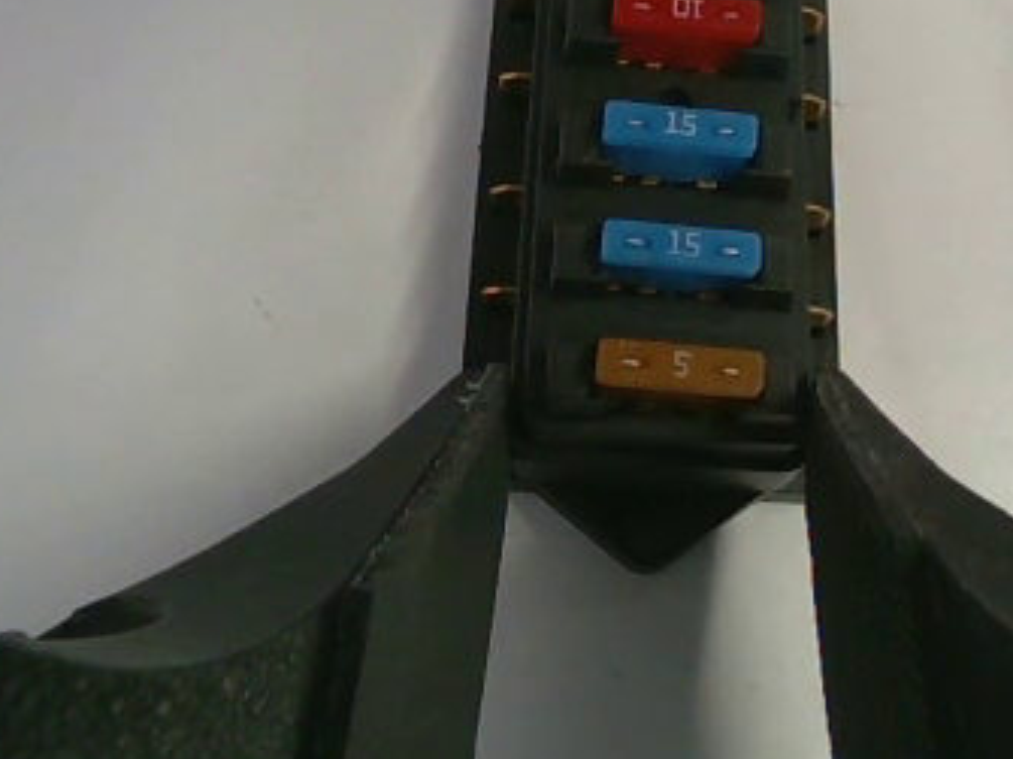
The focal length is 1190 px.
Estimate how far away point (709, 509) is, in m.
0.156
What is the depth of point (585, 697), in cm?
15.5
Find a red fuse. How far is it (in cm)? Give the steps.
Pixel: (666, 28)
Edge pixels: (613, 20), (760, 38)
Span in pixels = sqrt((760 - 613)^2 + (38 - 20)^2) = 148 px
Real span: about 1.9 cm
Distance = focal length * real span / span in pixels = 1190 * 1.9 / 148 = 15.3 cm
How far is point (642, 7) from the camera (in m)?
0.149
